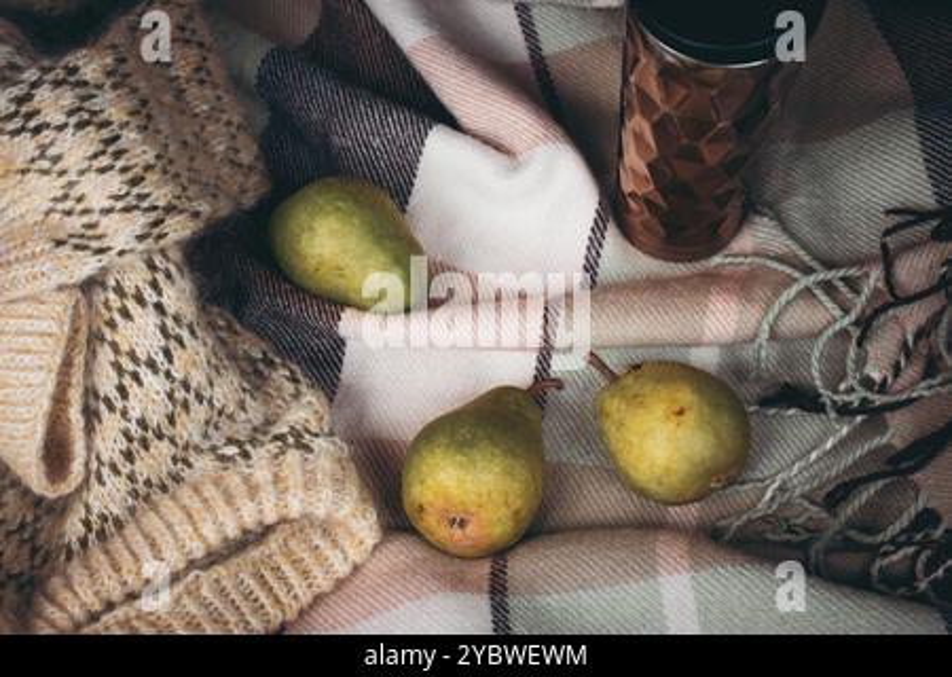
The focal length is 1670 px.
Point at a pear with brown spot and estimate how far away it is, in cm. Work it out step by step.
Pixel: (477, 472)
Endpoints: (438, 546), (544, 381)
Apparent size = √((544 − 438)² + (546 − 381)²) = 196 px
True size ≈ 8.5 cm
Distance = focal length × true size ÷ apparent size = 1670 × 8.5 ÷ 196 = 72.4 cm
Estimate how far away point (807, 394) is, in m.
0.758
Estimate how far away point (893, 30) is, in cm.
77.6
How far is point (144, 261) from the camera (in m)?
0.730
